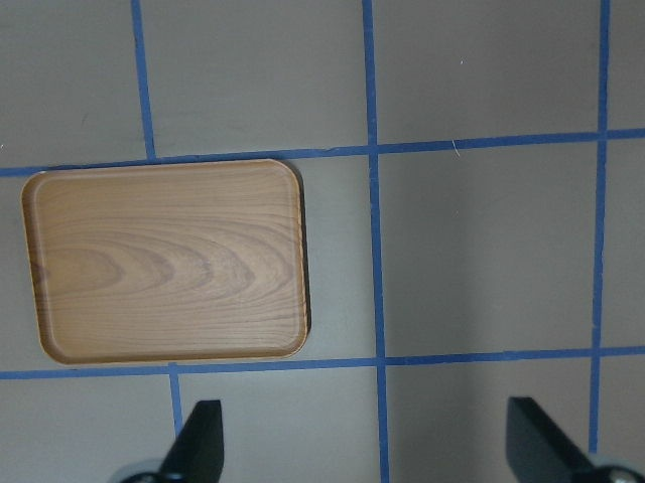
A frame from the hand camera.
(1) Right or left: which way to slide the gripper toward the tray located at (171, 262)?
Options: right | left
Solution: left
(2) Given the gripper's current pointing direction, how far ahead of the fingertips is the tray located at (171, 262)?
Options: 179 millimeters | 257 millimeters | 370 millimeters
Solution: 370 millimeters
